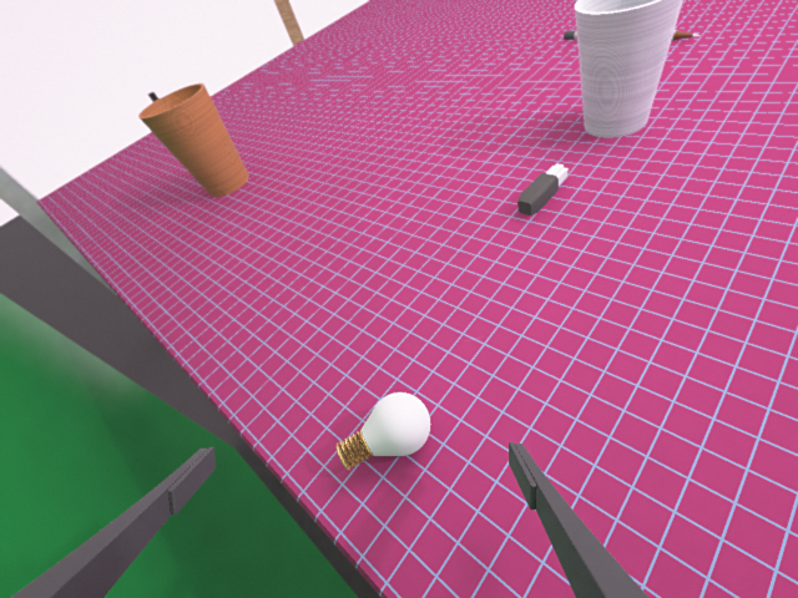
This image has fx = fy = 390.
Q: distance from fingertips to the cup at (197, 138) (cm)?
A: 39.4
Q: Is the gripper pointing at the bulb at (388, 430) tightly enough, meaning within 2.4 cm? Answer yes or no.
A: yes
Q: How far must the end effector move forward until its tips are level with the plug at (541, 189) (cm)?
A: 14.9
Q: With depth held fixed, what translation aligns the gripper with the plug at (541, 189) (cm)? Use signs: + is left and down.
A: (-11.1, -11.4)
